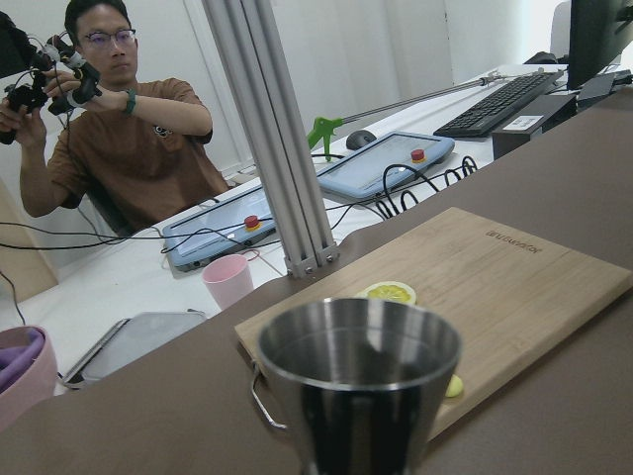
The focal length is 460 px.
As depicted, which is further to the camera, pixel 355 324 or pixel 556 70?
pixel 556 70

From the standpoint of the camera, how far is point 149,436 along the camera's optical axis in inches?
16.96

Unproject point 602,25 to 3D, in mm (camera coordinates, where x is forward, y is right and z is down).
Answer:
(869, 544, -409)

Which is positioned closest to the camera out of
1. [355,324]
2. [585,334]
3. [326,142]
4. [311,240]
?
[355,324]

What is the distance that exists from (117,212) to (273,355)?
148.1cm

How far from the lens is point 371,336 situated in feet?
0.541

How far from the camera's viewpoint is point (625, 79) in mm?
1065

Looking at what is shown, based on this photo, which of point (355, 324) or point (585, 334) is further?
point (585, 334)

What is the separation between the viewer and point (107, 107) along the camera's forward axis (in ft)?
3.532

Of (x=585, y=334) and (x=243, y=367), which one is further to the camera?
(x=243, y=367)

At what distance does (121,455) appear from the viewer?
0.420 m

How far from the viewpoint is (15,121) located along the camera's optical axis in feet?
3.145

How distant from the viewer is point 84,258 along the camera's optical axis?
1105mm

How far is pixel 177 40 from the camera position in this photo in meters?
2.185

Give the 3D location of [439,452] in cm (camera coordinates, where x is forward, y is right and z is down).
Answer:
(34.4, 9.2, 15.9)

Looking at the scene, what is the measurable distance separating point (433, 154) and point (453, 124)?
0.216 metres

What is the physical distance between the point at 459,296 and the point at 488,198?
23.9cm

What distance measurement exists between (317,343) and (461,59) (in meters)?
2.410

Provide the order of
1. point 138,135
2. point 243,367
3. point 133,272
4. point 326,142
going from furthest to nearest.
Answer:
point 138,135, point 326,142, point 133,272, point 243,367

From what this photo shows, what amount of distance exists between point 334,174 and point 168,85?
65.1 centimetres

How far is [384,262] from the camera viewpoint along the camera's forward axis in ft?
1.792

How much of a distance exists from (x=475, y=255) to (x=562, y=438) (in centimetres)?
22.3

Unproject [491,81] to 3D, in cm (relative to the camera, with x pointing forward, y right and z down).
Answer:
(145.1, 54.9, -50.1)
